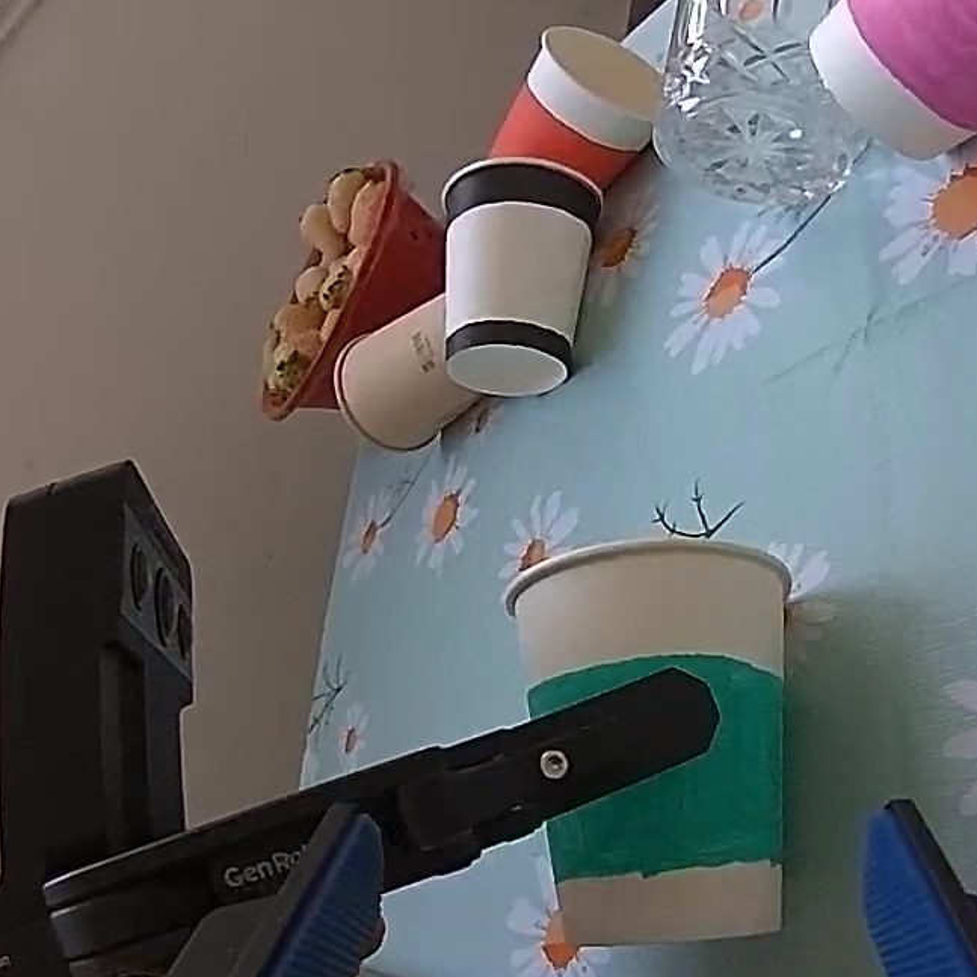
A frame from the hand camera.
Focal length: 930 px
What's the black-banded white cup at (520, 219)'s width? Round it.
Probably around 0.06 meters.

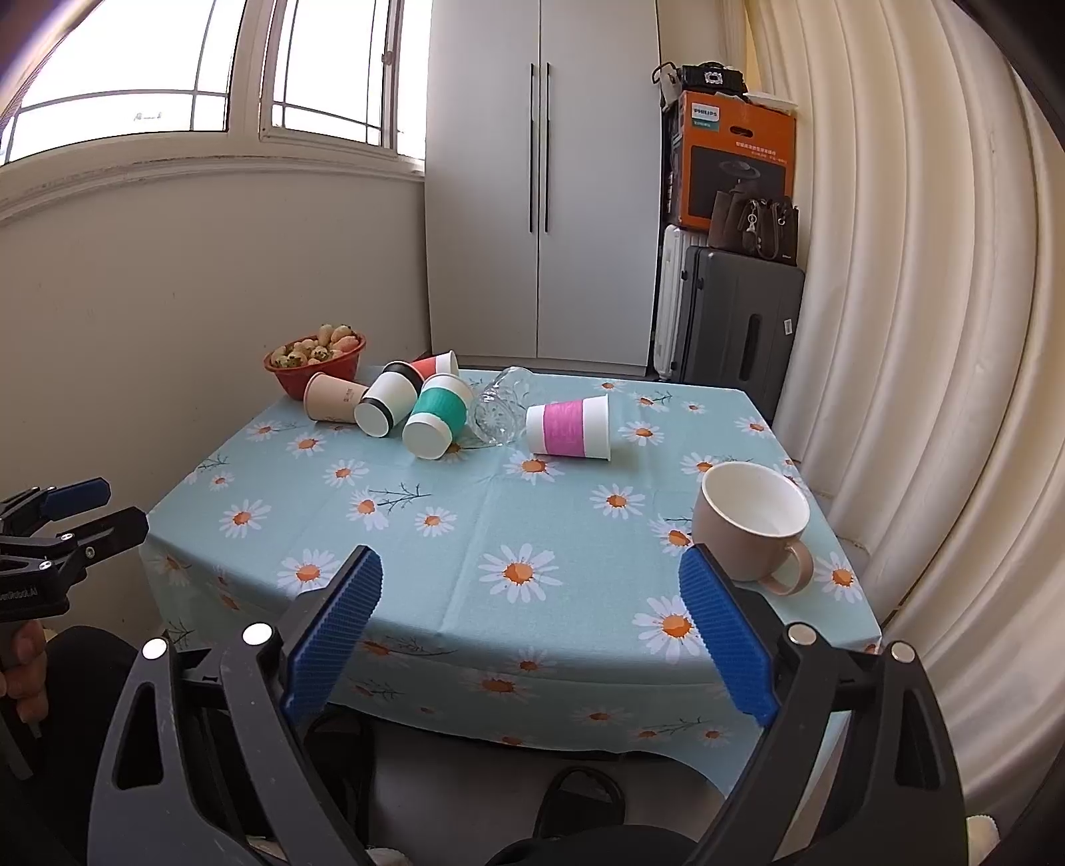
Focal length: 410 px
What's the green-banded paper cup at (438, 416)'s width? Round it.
Probably around 0.06 meters.

